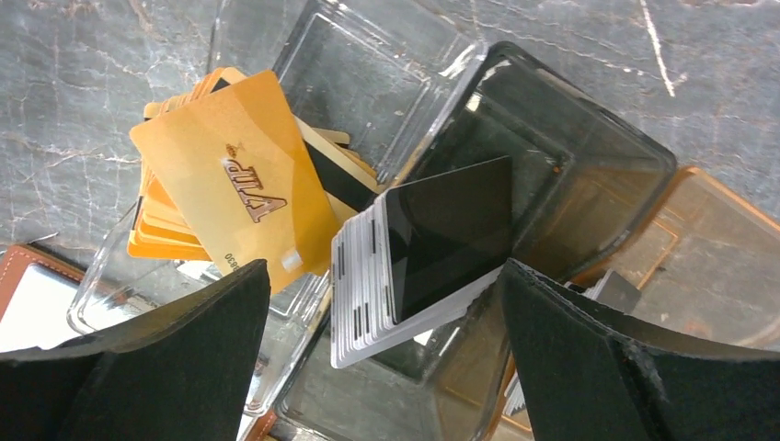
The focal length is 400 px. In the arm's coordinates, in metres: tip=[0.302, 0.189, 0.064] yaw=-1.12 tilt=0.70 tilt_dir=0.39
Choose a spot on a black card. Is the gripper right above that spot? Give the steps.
Black card: pixel (446, 231)
Where the gripper would land: (383, 266)
Error right in the picture ~ 0.026 m
Error up in the picture ~ 0.011 m
Picture right, in the arm's axes = (cos(yaw), sin(yaw)) = (cos(-1.12), sin(-1.12)) = (0.436, -0.900)
Picture up, in the arm's axes = (-sin(yaw), cos(yaw)) = (0.900, 0.436)
Move = error right * picture right + error up * picture up = 0.026 * (0.436, -0.900) + 0.011 * (0.900, 0.436) = (0.021, -0.019) m
New position = tip + move = (0.302, 0.189) + (0.021, -0.019) = (0.323, 0.170) m
Distance to move = sqrt(0.021**2 + (-0.019)**2) = 0.028 m
Lined up (within 0.02 m)? 0.028 >= 0.02, so no
